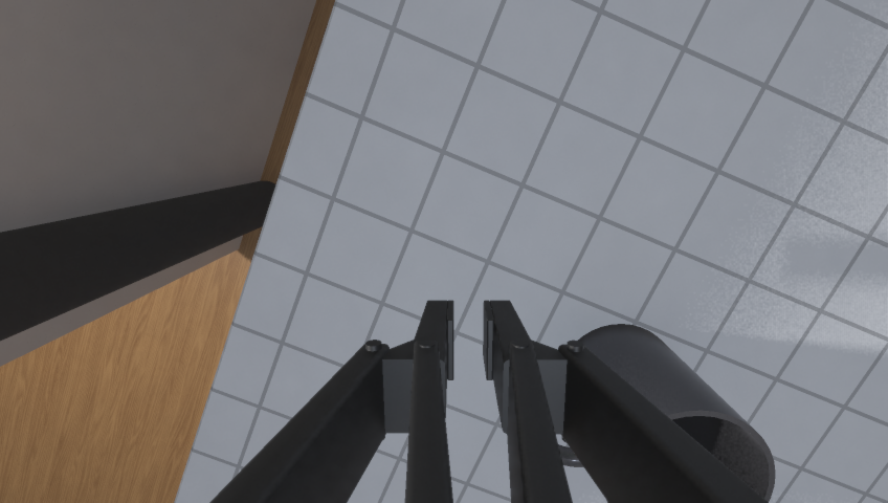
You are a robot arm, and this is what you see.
Please say if the surface at (589, 63) is on the left or right of the tool.
right
Please say if the surface at (235, 339) is on the left or right of the tool.
left
Measure the gap from the fingertips to the surface at (467, 133).
6.5 in
In the wrist camera's image, what's the vertical gap between the surface at (589, 63) and the gripper's pointing direction?
4.8 in up
